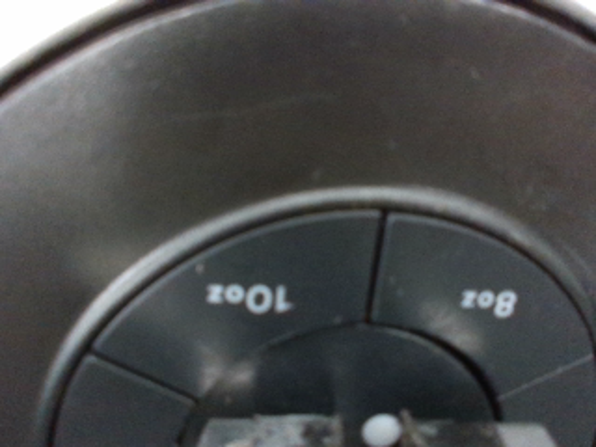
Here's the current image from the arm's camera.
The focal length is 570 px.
> Tell me how far into the scene the spot at pixel <442, 302> sits, measured from the camera. Answer in inches.
2.4 inches
> how far apart the spot at pixel <418, 125> and the spot at pixel <522, 267>
Answer in inches.
0.8 inches
> Next, the distance between the spot at pixel <311, 56> and the spot at pixel <442, 302>. Answer in inches.
1.2 inches
